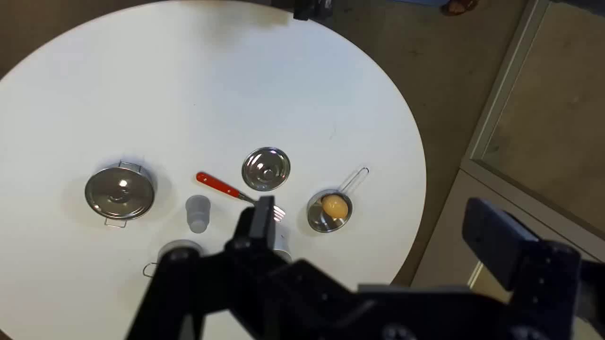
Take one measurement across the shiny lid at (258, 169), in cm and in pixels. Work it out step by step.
True span ≈ 8.9 cm
Edges: (242, 169), (289, 169)
Span in pixels = 289 − 242 = 47 px
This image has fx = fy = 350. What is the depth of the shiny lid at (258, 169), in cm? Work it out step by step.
Depth = focal length × true span ÷ span in pixels = 350 × 8.9 ÷ 47 = 66.3 cm
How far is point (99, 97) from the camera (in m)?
0.533
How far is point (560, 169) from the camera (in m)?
1.566
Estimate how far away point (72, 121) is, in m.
0.539
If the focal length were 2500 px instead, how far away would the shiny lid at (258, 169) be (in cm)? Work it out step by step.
Depth = focal length × true span ÷ span in pixels = 2500 × 8.9 ÷ 47 = 473.4 cm
